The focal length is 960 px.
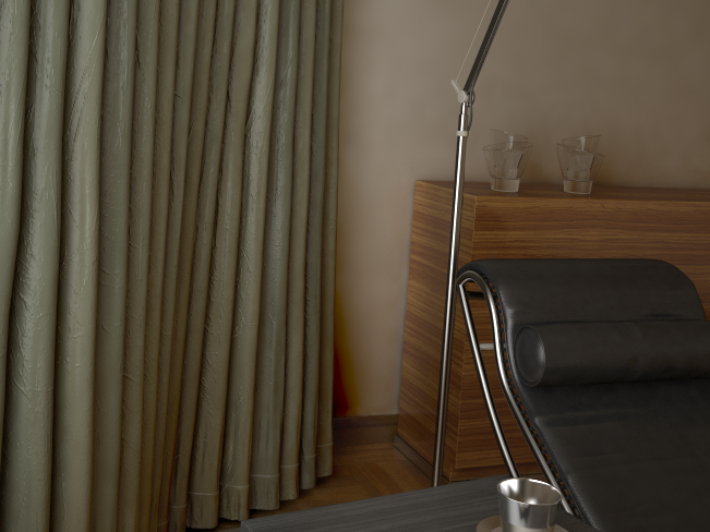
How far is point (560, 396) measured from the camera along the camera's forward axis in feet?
7.11

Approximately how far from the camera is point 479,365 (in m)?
2.31

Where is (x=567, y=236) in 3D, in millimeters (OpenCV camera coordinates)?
(644, -93, 2947)

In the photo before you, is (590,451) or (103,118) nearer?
(103,118)

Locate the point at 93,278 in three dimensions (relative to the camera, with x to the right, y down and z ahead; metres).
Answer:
(-0.50, 0.02, 1.83)

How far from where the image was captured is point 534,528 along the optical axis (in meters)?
1.49

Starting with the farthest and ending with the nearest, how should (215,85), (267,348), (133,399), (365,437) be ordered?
(365,437)
(267,348)
(215,85)
(133,399)

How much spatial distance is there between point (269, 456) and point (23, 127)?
4.49 feet

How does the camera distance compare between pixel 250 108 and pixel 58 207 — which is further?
pixel 250 108

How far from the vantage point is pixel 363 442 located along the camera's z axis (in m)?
3.32

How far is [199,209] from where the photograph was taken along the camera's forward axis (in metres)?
2.35

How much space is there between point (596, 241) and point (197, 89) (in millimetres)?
1392

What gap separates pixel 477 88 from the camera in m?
3.23

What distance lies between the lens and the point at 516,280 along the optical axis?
7.41 feet

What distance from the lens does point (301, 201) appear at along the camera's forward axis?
268cm

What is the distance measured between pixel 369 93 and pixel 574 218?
759mm

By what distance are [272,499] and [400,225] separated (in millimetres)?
988

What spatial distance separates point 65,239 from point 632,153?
233cm

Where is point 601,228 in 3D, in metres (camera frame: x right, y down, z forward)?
(0.76, -0.12, 2.99)

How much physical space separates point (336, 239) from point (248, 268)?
1.39 feet

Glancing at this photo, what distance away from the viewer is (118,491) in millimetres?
2026

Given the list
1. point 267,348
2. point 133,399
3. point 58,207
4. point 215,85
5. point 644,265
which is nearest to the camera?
point 58,207

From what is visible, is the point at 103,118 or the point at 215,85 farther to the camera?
the point at 215,85
